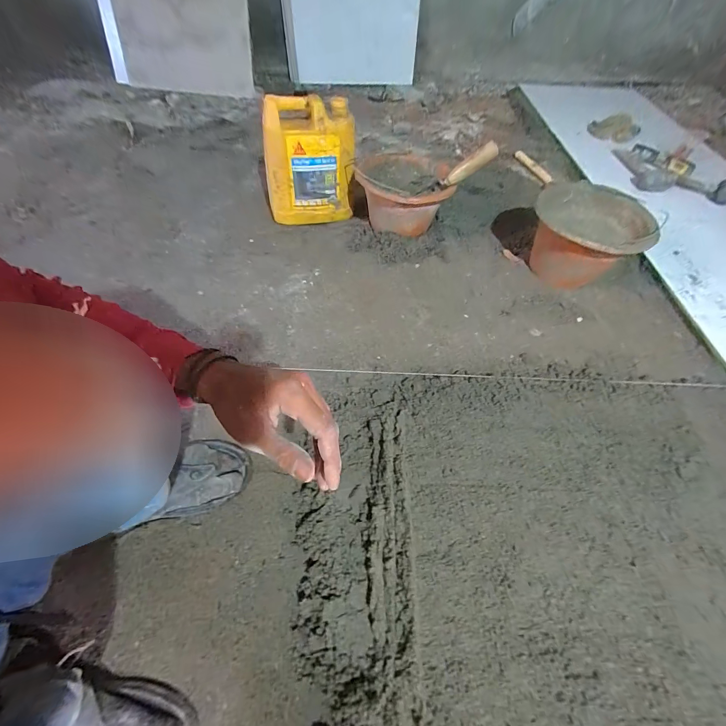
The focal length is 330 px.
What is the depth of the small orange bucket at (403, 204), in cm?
89.9
